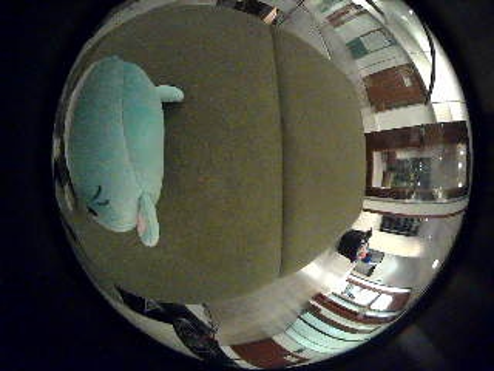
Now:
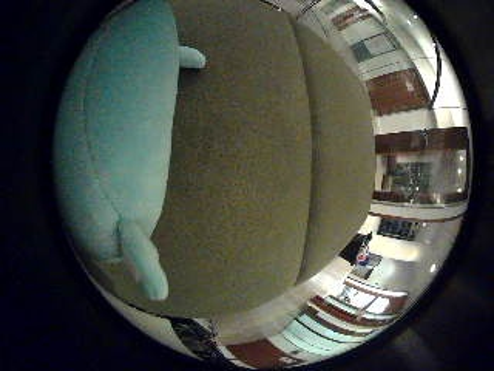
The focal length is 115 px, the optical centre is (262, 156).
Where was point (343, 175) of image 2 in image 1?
[323, 172]
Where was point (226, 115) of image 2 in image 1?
[205, 129]
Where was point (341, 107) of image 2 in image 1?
[322, 107]
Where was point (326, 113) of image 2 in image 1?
[302, 116]
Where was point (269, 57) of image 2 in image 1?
[243, 72]
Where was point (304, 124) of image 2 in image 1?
[276, 129]
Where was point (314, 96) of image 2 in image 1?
[288, 101]
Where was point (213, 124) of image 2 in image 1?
[196, 137]
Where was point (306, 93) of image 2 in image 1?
[280, 100]
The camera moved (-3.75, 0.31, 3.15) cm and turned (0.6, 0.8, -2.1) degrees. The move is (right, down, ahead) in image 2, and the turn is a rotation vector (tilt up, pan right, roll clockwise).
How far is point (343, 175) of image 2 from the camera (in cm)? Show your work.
Match in image 1: (323, 172)
Lens distortion: too large to triangulate
Depth by eye: about 21.2 cm
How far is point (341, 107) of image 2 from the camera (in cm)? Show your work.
Match in image 1: (322, 107)
Lens distortion: too large to triangulate
Depth by eye: about 22.8 cm
